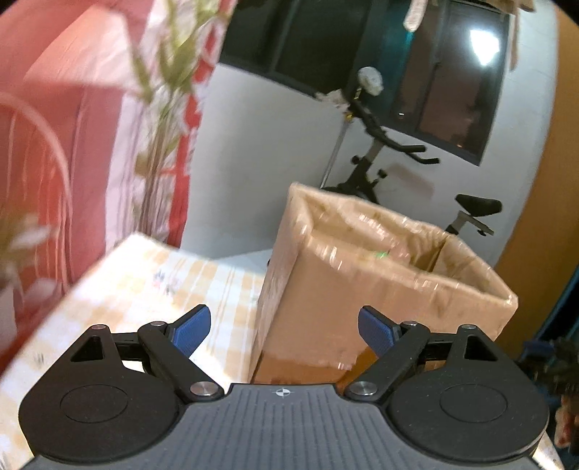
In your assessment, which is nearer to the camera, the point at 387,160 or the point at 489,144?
the point at 489,144

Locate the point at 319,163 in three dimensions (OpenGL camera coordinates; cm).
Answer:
(23.4, 52.3, -166.0)

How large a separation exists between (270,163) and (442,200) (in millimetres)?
960

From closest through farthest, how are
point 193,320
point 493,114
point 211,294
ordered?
1. point 193,320
2. point 211,294
3. point 493,114

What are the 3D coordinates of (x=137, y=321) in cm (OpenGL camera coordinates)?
(-20.7, -10.8, -33.7)

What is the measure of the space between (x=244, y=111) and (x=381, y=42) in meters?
1.28

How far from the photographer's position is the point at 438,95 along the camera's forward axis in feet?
4.16

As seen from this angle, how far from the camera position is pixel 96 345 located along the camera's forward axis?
0.252ft

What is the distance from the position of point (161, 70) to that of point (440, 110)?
5.082ft

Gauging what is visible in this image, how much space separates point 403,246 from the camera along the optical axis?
40.8 cm

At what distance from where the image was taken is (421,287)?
0.690 ft

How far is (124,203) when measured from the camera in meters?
0.50

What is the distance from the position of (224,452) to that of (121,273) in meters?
0.46

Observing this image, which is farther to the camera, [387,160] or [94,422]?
[387,160]

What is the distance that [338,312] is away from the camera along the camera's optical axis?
0.736ft

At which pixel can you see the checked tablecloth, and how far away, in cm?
(152, 286), 41.5 cm

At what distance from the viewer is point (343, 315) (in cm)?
22.6

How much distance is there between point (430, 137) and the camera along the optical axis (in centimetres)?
134.2
